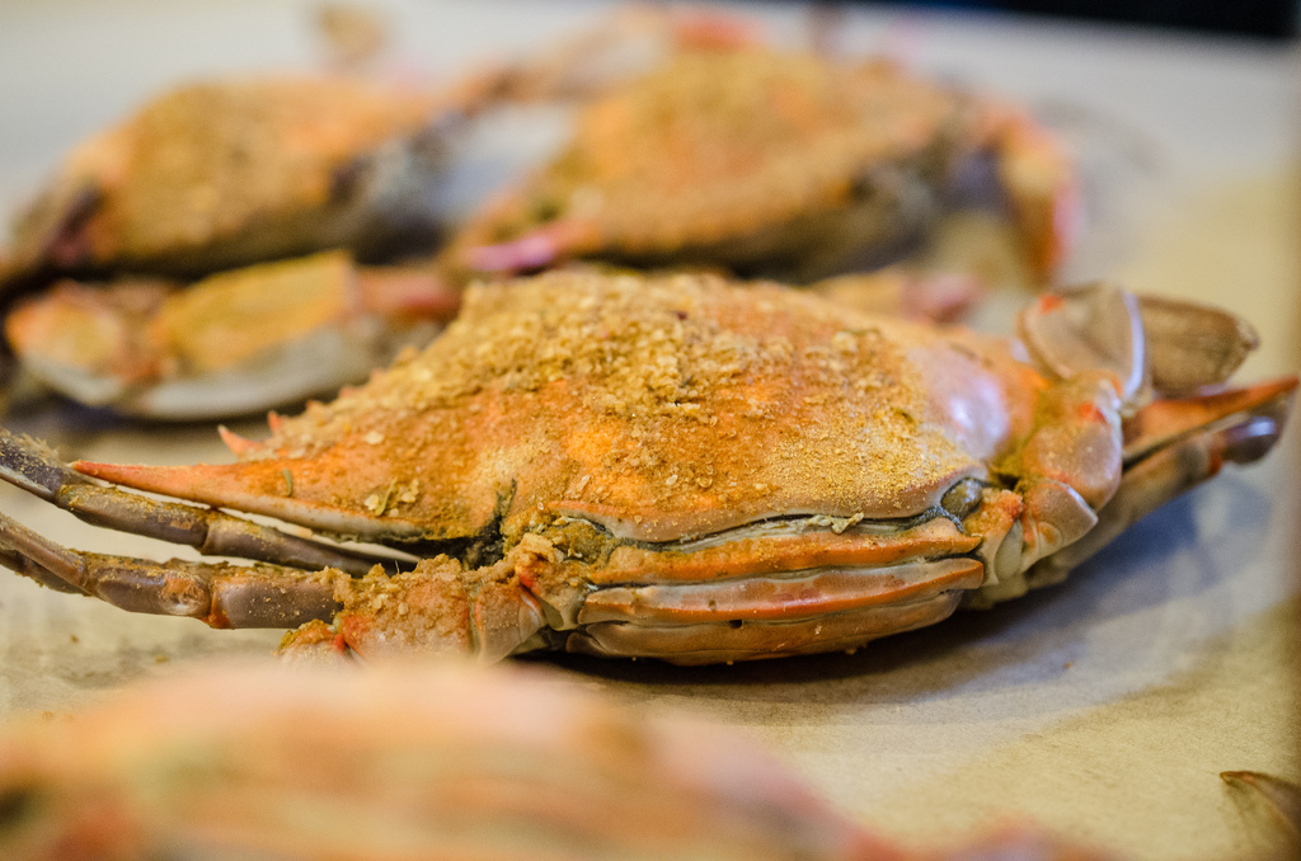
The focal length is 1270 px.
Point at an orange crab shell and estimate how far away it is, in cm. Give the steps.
Pixel: (634, 422)
Endpoints: (81, 467), (1037, 382)
Span in pixels = √((1037 - 81)² + (467 - 382)²) = 960 px
Physical span ≈ 12.3 cm
Distance from the camera = focal length × physical span / span in pixels = 1270 × 12.3 / 960 = 16.3 cm
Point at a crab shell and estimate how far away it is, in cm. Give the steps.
Pixel: (769, 169)
Endpoints: (456, 236), (1061, 149)
Span in pixels = √((1061 - 456)² + (236 - 149)²) = 611 px
Physical span ≈ 12.6 cm
Distance from the camera = focal length × physical span / span in pixels = 1270 × 12.6 / 611 = 26.2 cm
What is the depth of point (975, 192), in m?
0.31
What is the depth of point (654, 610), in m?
0.15
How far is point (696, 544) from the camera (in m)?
0.15
